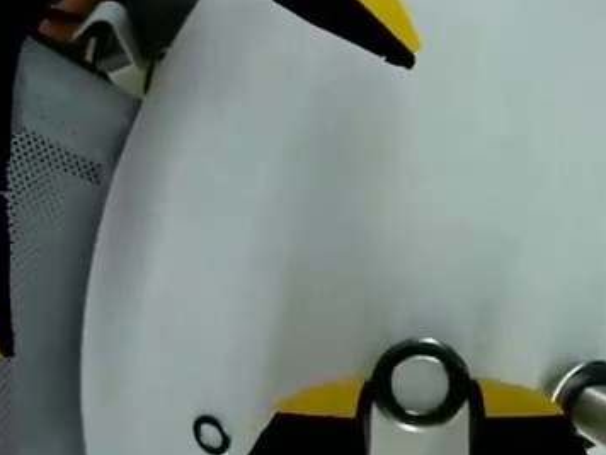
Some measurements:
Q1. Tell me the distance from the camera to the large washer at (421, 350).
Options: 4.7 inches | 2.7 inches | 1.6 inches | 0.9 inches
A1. 4.7 inches

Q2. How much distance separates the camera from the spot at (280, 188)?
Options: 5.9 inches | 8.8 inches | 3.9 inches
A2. 5.9 inches

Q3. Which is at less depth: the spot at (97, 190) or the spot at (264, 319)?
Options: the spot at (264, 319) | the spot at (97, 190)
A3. the spot at (264, 319)

